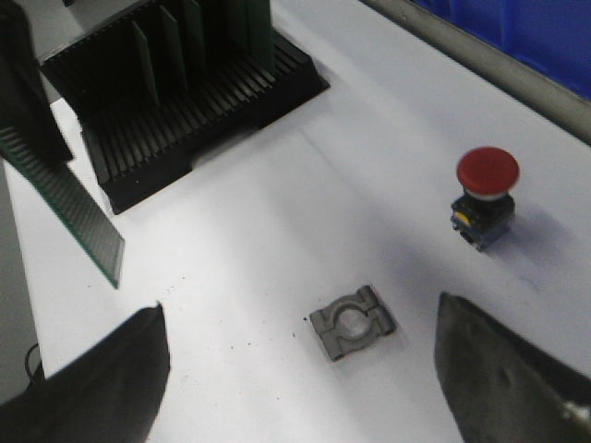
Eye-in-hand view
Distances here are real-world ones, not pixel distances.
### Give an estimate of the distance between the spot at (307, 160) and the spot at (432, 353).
~21.4 centimeters.

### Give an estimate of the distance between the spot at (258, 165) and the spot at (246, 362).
~19.6 centimeters.

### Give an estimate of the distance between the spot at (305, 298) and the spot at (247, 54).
~29.7 centimeters.

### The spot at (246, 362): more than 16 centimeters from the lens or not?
Yes.

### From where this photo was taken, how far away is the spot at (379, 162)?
~42.2 centimeters.

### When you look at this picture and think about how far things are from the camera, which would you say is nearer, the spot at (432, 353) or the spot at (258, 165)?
The spot at (432, 353).

